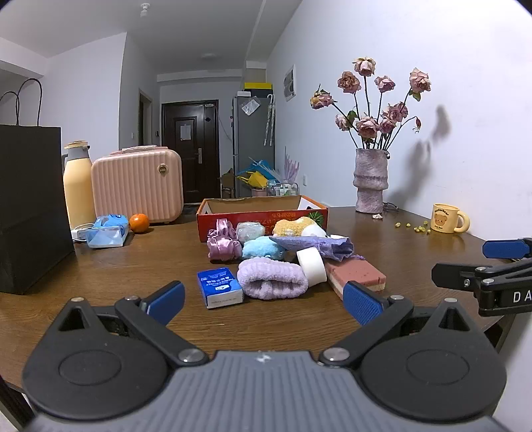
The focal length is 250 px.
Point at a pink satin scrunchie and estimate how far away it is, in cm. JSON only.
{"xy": [224, 245], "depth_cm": 46.4}
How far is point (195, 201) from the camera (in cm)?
508.3
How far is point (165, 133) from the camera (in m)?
4.532
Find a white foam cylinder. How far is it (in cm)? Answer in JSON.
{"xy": [311, 261], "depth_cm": 35.8}
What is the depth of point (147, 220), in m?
0.681
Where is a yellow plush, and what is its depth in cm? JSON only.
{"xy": [285, 228], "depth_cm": 55.6}
